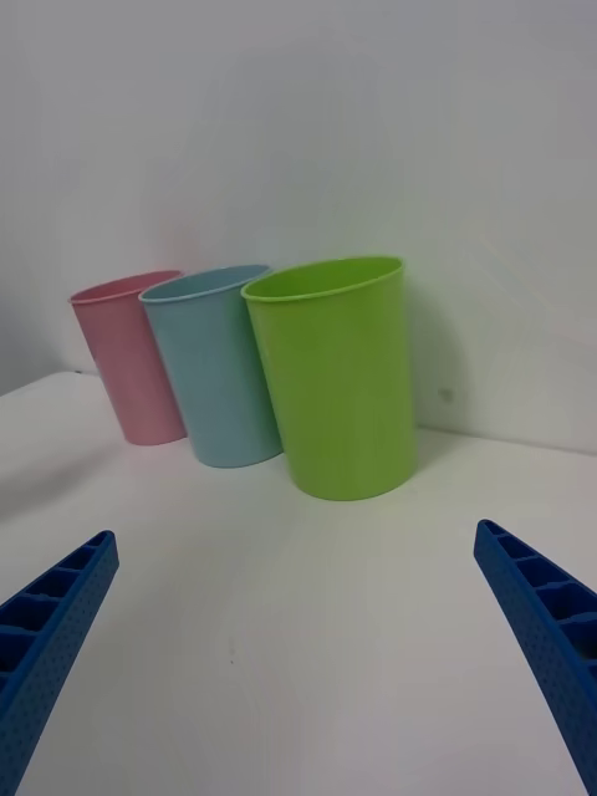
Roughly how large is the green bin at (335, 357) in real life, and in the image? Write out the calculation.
Real size ≈ 26.7 cm
Opposite edges: (318, 262), (376, 494)
Apparent size = √((376 − 318)² + (494 − 262)²) = 239 px
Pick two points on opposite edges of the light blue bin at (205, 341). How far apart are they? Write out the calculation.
Real size ≈ 25.9 cm
Opposite edges: (203, 273), (216, 466)
Apparent size = √((216 − 203)² + (466 − 273)²) = 193 px
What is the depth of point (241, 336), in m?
0.54
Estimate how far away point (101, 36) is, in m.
0.65
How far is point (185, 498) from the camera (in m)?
0.58
